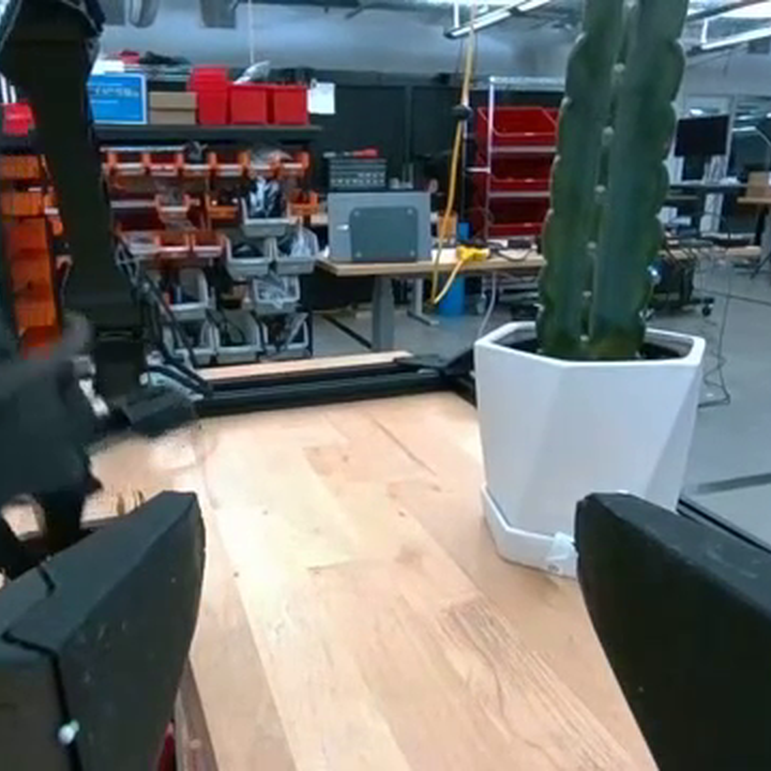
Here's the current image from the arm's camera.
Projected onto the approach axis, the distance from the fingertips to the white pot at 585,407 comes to 27 centimeters.
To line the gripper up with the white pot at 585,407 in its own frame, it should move 14 centimeters right and 9 centimeters down.
